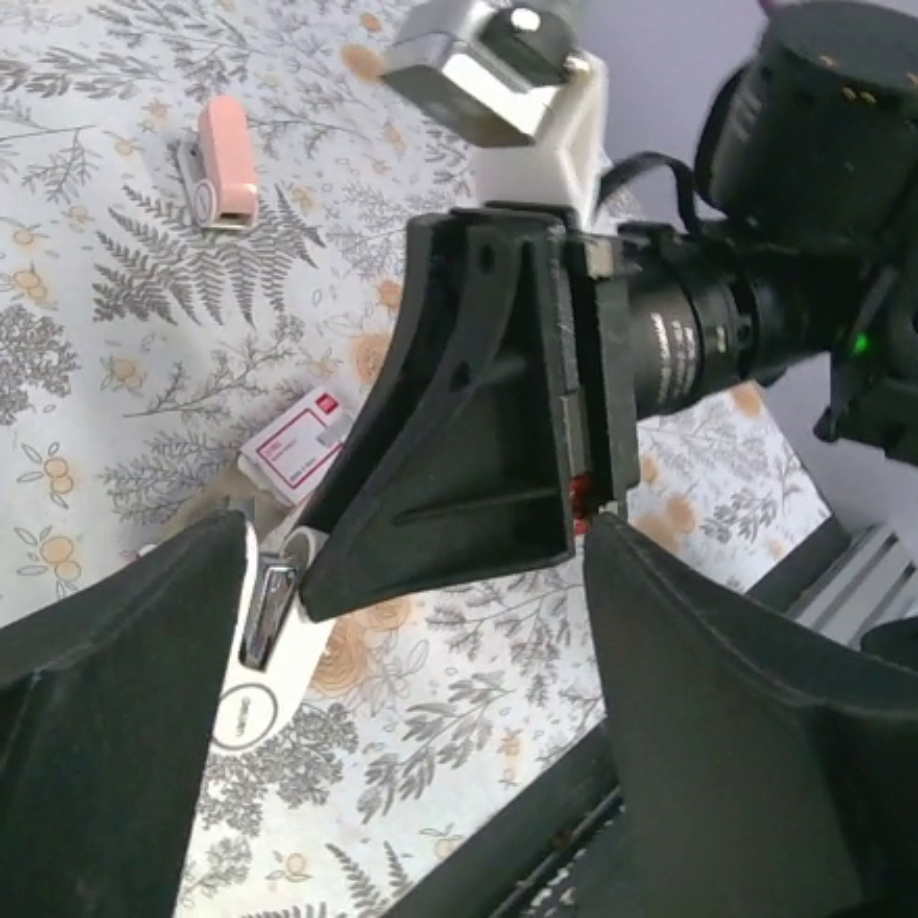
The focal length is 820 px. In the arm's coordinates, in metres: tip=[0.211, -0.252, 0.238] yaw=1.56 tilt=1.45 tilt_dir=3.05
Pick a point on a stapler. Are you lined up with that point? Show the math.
Stapler: at (255, 637)
Spot straight below the gripper: (87, 732)
Gap right in the picture ≈ 0.011 m
Gap up in the picture ≈ 0.005 m
Picture right, in the arm's axes = (cos(yaw), sin(yaw)) = (cos(1.56), sin(1.56)) = (0.011, 1.000)
Picture up, in the arm's axes = (-sin(yaw), cos(yaw)) = (-1.000, 0.011)
Move = gap right × picture right + gap up × picture up = 0.011 × (0.011, 1.000) + 0.005 × (-1.000, 0.011) = (-0.005, 0.011) m
New position = tip + move = (0.211, -0.252) + (-0.005, 0.011) = (0.206, -0.241) m
Length of the move = √((-0.005)² + 0.011²) = 0.012 m
Lined up (within 0.02 m)? 0.012 < 0.02, so yes
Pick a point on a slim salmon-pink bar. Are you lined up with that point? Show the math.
Slim salmon-pink bar: at (228, 153)
Spot straight below the gripper: (87, 732)
Gap right in the picture ≈ 0.001 m
Gap up in the picture ≈ 0.288 m
Picture right, in the arm's axes = (cos(yaw), sin(yaw)) = (cos(1.56), sin(1.56)) = (0.011, 1.000)
Picture up, in the arm's axes = (-sin(yaw), cos(yaw)) = (-1.000, 0.011)
Move = gap right × picture right + gap up × picture up = 0.001 × (0.011, 1.000) + 0.288 × (-1.000, 0.011) = (-0.288, 0.004) m
New position = tip + move = (0.211, -0.252) + (-0.288, 0.004) = (-0.077, -0.248) m
Length of the move = √((-0.288)² + 0.004²) = 0.288 m
Lined up (within 0.02 m)? 0.288 ≥ 0.02, so no
